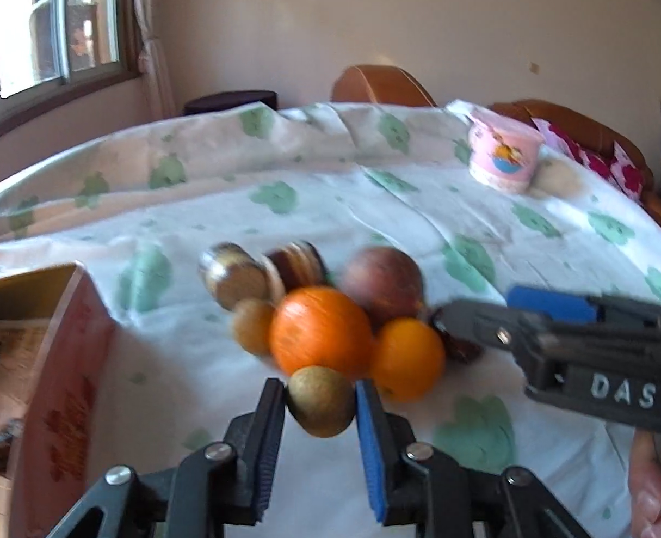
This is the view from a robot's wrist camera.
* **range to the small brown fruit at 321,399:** 104 mm
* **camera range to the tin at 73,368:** 120 mm
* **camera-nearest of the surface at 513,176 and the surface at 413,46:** the surface at 513,176
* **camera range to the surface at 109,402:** 133 mm
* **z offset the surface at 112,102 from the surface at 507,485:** 1397 mm
